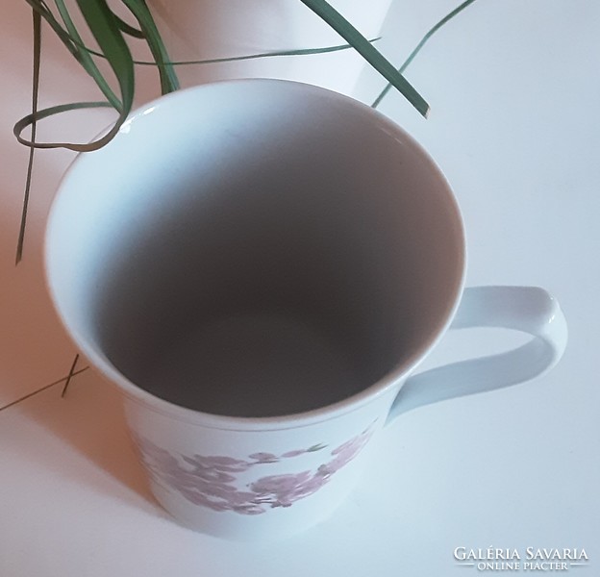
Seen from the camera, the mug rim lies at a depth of 21.5 centimetres.
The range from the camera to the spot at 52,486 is 27.7 centimetres.
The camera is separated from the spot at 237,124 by 26.9 centimetres.
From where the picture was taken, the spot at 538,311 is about 23.5 centimetres away.
